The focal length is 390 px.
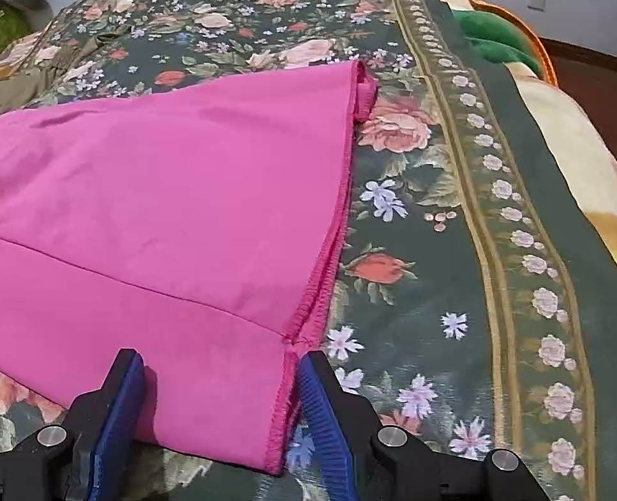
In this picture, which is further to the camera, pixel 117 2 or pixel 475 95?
pixel 117 2

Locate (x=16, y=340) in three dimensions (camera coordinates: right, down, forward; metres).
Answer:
(-0.094, 0.030, 0.101)

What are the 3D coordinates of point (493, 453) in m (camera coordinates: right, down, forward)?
(0.045, 0.044, 0.074)

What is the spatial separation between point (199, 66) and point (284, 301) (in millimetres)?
304

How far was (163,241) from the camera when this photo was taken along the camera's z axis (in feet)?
0.488

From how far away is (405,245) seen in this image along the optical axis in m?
0.166

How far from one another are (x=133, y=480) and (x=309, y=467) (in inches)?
1.87

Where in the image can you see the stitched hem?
[327, 259]

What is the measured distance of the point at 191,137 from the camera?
21.1 centimetres

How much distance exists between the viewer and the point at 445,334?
0.423 ft

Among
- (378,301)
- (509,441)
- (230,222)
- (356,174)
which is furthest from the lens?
(356,174)

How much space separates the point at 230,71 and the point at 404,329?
0.310 meters

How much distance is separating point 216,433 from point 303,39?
0.394 meters

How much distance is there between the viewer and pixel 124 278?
0.428 feet

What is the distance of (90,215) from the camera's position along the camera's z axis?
0.153 m

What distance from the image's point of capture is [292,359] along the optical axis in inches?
4.71

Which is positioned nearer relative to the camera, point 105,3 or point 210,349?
point 210,349

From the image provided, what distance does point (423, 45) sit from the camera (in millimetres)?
307
